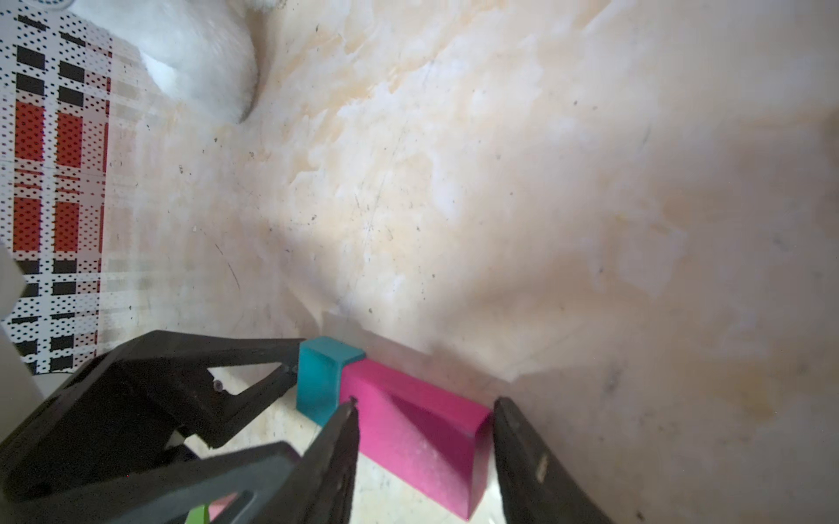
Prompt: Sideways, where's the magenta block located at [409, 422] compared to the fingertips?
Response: I'd say 0.5 centimetres left.

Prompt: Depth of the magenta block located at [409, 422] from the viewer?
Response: Estimated at 10.1 centimetres.

